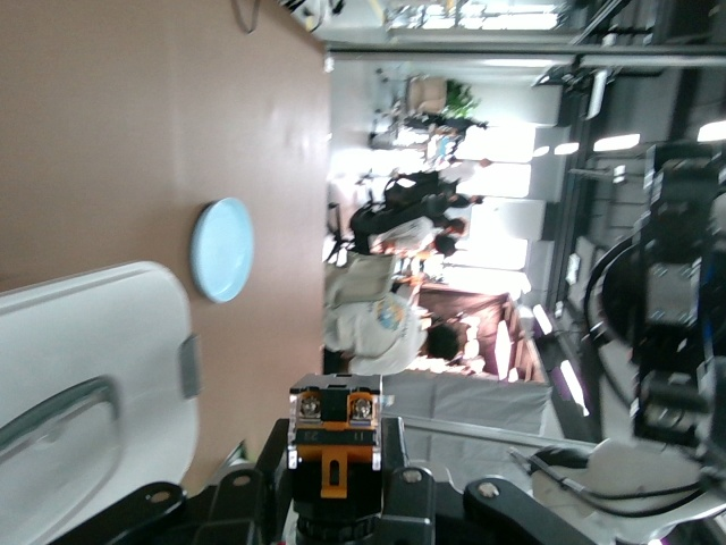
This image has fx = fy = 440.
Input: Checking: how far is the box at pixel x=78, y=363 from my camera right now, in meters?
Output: About 0.32 meters.
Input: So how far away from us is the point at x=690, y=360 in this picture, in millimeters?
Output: About 254 millimeters.
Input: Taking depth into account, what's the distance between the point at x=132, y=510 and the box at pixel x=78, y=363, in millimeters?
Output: About 269 millimeters.
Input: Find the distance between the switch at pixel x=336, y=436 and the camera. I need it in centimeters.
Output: About 13 centimeters.
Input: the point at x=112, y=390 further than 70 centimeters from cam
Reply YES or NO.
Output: NO.
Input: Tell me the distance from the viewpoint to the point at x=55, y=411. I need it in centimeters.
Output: About 30 centimeters.
